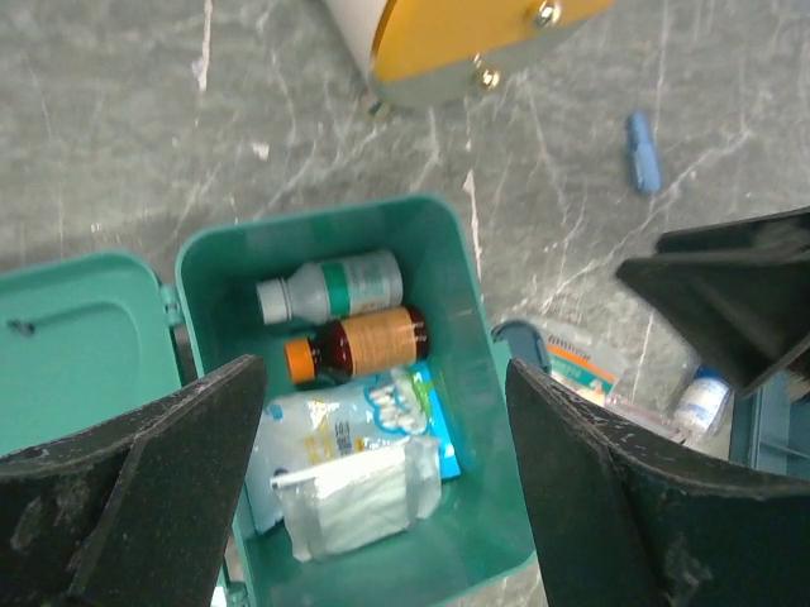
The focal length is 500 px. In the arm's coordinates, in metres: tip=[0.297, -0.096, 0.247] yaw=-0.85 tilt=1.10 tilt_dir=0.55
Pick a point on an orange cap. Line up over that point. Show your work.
Orange cap: at (296, 350)
Spot straight below the gripper: (314, 392)
Error right in the picture: about -0.015 m
Error up in the picture: about 0.027 m
Picture right, in the arm's axes = (cos(yaw), sin(yaw)) = (cos(-0.85), sin(-0.85)) = (0.660, -0.751)
Picture up, in the arm's axes = (-sin(yaw), cos(yaw)) = (0.751, 0.660)
Move = error right * picture right + error up * picture up = -0.015 * (0.660, -0.751) + 0.027 * (0.751, 0.660) = (0.010, 0.029) m
New position = tip + move = (0.297, -0.096) + (0.010, 0.029) = (0.307, -0.067) m
Distance to move = sqrt(0.010^2 + 0.029^2) = 0.031 m
Lined up already (within 0.02 m)? 0.031 >= 0.02, so no
